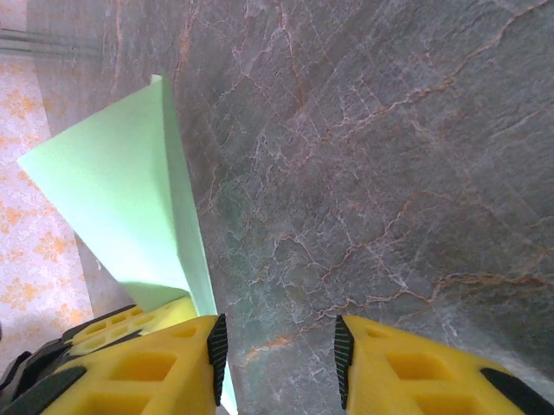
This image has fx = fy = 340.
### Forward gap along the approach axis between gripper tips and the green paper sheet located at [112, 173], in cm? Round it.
8 centimetres

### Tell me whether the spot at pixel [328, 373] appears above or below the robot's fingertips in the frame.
below

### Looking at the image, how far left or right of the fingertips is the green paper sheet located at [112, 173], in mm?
78 millimetres to the left

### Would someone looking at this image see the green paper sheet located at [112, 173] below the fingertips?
no

